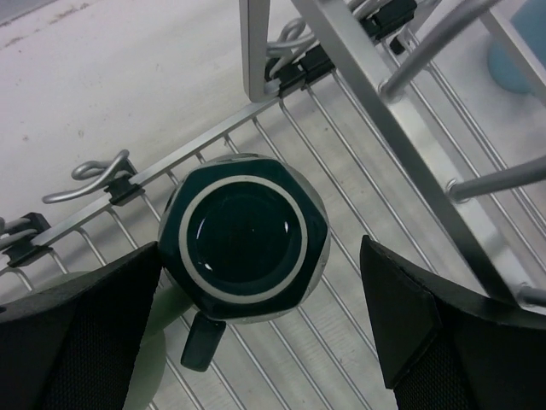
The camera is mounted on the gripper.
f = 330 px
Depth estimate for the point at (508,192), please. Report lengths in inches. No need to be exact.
~12in
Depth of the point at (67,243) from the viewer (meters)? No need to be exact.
~0.27m
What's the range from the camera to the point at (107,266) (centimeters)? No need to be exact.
~11cm
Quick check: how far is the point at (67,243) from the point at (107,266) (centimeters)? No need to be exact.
~19cm
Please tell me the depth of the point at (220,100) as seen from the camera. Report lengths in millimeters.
~289mm
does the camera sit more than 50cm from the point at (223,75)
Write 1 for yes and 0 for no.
0
